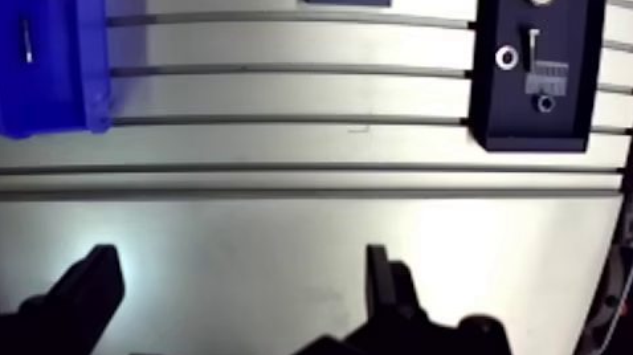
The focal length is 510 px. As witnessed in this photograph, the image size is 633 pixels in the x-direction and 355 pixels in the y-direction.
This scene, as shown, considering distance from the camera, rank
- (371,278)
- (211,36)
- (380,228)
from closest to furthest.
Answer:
(371,278) < (211,36) < (380,228)

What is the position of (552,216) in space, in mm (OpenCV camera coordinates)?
(276, 44, 547)

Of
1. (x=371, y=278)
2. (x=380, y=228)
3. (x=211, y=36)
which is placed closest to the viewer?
(x=371, y=278)

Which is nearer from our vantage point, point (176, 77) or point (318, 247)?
point (176, 77)

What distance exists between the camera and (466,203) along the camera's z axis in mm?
532

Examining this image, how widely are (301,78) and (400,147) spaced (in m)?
0.123

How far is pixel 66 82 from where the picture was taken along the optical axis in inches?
17.96

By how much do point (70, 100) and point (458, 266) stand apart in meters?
0.458

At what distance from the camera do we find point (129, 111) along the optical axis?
0.477 m

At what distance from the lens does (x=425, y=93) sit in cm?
49.3

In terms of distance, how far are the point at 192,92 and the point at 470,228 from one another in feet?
1.079

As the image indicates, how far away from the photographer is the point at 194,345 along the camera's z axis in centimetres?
57.3

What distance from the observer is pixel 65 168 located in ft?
1.631

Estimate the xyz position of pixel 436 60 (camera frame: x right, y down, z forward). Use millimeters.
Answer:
(117, -116, 480)

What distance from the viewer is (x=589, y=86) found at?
1.561 feet

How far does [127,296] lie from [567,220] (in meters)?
0.521

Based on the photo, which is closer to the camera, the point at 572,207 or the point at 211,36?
the point at 211,36

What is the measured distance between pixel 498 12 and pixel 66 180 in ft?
1.536

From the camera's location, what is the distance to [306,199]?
0.515 metres

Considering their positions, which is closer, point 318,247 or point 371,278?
point 371,278

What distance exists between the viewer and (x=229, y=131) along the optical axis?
1.617 ft

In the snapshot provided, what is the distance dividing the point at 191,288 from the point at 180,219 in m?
0.086

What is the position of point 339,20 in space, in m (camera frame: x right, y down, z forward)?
(0.021, -0.149, 0.465)
